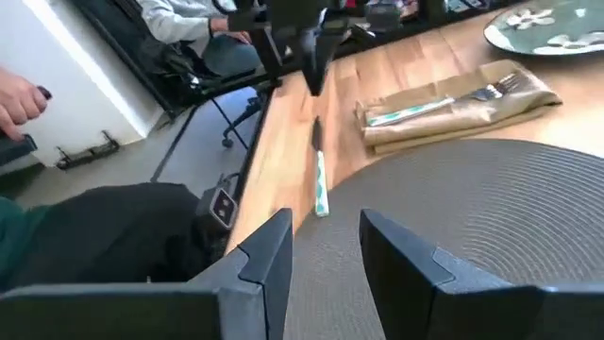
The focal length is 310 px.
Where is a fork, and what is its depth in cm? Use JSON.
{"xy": [495, 90], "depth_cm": 40.6}
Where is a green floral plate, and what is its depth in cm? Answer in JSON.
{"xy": [548, 27], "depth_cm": 47.2}
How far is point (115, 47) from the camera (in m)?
2.475
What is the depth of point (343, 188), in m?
0.397
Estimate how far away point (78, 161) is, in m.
2.755
